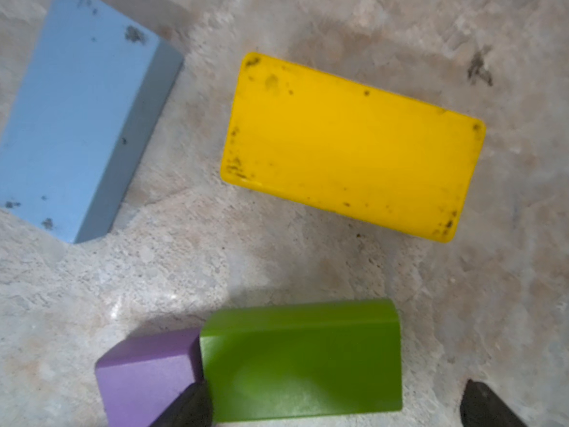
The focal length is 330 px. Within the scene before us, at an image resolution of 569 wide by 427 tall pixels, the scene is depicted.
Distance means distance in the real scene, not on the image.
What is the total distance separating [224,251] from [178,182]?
2.5 cm

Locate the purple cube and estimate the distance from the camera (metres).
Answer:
[146,375], 0.106 metres

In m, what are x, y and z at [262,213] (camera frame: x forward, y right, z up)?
(0.109, -0.006, 0.000)

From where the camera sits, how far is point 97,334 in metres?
0.124

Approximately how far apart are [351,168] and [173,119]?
2.48 inches

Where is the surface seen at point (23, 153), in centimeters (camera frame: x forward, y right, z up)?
(10.2, -7.0, 1.6)

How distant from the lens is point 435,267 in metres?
0.103

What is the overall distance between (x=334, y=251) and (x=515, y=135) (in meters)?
0.068

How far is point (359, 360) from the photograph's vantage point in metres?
0.096

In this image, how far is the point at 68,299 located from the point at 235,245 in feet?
0.197

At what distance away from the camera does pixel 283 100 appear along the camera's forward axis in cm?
7.5

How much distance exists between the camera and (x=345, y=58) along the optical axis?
99 mm

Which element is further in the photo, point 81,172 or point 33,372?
point 33,372

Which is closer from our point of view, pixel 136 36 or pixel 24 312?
pixel 136 36

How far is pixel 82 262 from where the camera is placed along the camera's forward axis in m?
0.121

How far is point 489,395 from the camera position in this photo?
76 millimetres

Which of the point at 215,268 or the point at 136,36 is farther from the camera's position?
the point at 215,268

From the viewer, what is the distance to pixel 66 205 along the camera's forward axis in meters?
0.102
